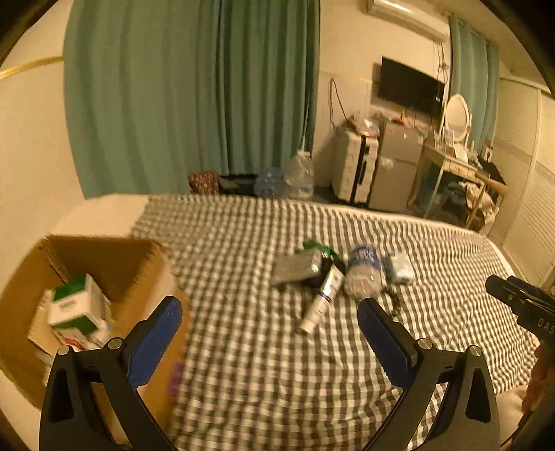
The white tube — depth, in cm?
30.4

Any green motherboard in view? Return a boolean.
false

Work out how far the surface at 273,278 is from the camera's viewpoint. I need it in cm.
35.9

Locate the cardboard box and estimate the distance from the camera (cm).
104,263, 23.6 centimeters

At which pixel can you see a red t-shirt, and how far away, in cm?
not visible

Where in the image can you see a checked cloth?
264,364

